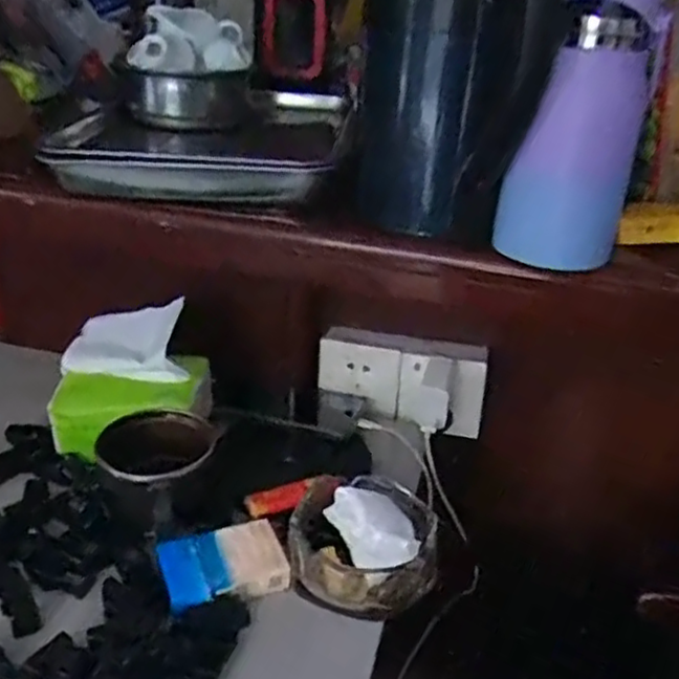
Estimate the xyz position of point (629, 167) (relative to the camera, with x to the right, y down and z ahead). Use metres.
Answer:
(0.321, -0.191, 0.801)

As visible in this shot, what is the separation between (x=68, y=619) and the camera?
19.60 inches

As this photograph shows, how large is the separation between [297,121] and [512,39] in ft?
1.287

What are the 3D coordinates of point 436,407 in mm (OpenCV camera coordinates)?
(89, 62, 665)

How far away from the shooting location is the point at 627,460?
723 mm

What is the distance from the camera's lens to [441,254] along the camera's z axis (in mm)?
615

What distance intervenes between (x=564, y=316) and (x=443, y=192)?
0.176 meters

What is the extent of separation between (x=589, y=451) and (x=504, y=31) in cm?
40.8

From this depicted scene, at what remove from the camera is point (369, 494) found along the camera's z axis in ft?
1.864

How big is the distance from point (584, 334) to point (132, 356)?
0.405 metres

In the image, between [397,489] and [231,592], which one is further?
[397,489]

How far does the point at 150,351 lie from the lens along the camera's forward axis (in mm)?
649

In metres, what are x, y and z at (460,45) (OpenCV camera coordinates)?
(0.096, -0.233, 0.573)

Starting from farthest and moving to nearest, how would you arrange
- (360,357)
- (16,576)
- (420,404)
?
(360,357) > (420,404) > (16,576)

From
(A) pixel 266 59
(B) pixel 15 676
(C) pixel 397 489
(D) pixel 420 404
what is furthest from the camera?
(A) pixel 266 59

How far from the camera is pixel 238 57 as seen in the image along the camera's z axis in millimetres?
832

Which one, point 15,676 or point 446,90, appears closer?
point 15,676

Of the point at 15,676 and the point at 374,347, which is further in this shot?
the point at 374,347

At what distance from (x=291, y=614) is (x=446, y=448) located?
0.301 m

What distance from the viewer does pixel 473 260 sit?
611mm

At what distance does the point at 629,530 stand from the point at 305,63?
2.419 feet

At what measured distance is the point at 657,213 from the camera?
63.3 cm

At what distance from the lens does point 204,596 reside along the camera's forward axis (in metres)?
0.519
